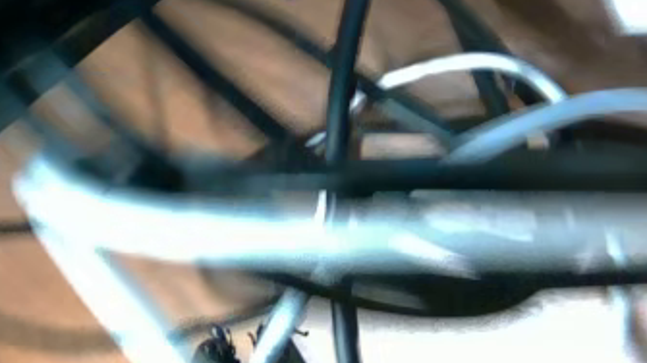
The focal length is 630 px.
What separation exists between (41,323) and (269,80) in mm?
183

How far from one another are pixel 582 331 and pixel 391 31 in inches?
3.61

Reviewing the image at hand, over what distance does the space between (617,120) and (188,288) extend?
154 millimetres

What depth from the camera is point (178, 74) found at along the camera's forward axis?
0.224 metres

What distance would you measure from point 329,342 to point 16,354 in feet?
0.647

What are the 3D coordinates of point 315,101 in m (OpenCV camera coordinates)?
(-0.003, -0.025, 0.196)

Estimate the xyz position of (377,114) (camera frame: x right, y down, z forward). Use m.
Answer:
(0.015, -0.019, 0.186)

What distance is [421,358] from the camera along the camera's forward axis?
0.189m

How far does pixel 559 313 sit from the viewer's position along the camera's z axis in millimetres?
168

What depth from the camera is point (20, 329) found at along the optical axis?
30.5cm

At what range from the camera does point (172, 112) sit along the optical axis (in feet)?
0.750

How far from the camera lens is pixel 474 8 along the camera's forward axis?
168 mm

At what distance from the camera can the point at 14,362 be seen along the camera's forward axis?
0.312m

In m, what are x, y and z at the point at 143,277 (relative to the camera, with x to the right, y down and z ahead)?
(-0.074, 0.039, 0.249)

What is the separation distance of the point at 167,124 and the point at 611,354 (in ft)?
0.517

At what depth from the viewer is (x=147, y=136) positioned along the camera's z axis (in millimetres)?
237

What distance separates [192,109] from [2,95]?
15.3cm

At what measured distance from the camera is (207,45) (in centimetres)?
21.7
